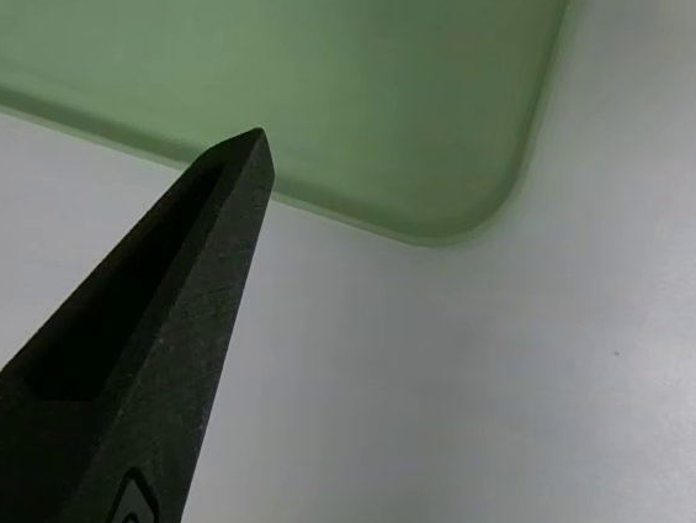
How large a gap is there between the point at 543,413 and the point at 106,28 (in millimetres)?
216

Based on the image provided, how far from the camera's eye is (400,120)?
0.927 ft

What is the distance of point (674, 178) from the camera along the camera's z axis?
255 mm

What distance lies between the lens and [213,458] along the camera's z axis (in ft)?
1.084

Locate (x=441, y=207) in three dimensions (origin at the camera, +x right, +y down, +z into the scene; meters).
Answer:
(0.034, -0.019, 0.283)

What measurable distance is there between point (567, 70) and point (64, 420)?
0.223 m

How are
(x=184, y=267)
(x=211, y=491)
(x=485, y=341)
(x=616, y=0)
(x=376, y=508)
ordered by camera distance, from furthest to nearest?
(x=211, y=491) → (x=376, y=508) → (x=485, y=341) → (x=616, y=0) → (x=184, y=267)

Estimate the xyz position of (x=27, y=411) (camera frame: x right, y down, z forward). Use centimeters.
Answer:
(-2.8, 1.3, 8.0)

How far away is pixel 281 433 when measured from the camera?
1.048 feet

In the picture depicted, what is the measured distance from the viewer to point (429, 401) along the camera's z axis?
297 millimetres

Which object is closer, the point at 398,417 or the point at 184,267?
the point at 184,267

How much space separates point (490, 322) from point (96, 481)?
0.222 meters

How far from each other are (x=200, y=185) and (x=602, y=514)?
0.228 meters

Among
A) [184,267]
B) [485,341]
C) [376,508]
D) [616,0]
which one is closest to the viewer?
[184,267]

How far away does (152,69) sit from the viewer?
31.1cm

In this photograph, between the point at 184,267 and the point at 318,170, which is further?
the point at 318,170

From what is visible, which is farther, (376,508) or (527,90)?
(376,508)

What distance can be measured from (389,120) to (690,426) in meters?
0.151

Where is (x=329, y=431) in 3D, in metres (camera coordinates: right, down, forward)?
(-0.005, 0.063, 0.313)

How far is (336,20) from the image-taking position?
285mm

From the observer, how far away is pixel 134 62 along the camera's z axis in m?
0.313

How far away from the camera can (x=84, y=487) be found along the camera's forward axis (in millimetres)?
73
